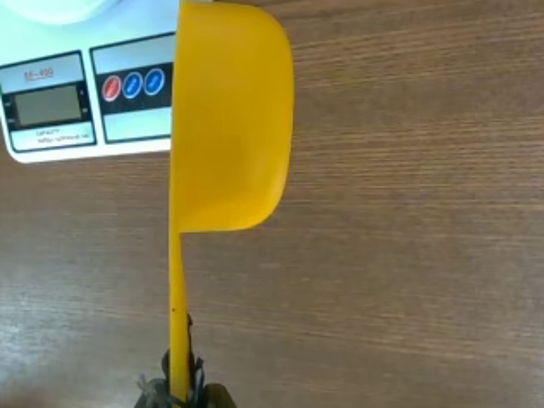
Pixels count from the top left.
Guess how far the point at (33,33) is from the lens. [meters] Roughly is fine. 0.32 m
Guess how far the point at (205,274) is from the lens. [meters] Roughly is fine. 0.33 m
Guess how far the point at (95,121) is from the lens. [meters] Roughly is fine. 0.32 m
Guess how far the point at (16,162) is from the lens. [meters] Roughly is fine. 0.37 m
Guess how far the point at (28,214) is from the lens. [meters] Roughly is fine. 0.37 m
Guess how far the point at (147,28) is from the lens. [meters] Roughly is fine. 0.30 m
